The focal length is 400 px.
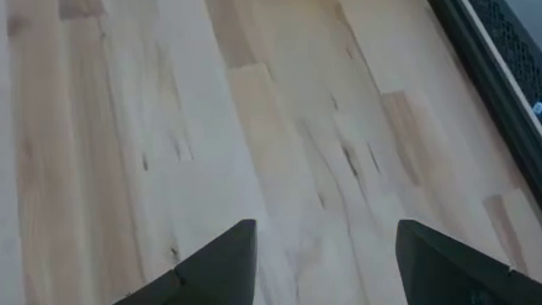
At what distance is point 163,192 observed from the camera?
1.026ft

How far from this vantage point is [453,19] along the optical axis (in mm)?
392

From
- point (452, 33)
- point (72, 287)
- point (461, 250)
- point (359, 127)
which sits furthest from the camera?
point (452, 33)

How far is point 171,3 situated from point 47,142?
0.17 meters

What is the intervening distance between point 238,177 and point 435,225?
164 millimetres

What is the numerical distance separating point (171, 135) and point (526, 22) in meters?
1.74

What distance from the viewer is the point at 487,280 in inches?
2.63

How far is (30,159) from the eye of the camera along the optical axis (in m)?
0.32

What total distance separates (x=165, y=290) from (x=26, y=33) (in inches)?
14.91

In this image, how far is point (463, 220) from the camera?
0.32 m

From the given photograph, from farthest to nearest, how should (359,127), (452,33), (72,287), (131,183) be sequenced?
(452,33) > (359,127) > (131,183) > (72,287)

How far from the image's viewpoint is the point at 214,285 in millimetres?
68

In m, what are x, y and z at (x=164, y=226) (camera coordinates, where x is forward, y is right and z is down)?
(0.302, -0.079, 0.056)

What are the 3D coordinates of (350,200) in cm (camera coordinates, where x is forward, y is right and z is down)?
(32.0, 6.5, 3.9)

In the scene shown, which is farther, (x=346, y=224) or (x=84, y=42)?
(x=84, y=42)

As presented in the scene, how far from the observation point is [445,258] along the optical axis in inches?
3.03

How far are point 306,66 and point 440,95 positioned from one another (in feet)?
0.42

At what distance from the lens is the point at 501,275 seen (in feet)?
0.23

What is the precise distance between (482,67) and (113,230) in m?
0.35

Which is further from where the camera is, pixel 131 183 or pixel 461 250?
pixel 131 183

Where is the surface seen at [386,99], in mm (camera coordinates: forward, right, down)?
(362, 105, -48)

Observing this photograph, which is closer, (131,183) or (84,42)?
(131,183)

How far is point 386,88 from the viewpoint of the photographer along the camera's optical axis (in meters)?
0.37
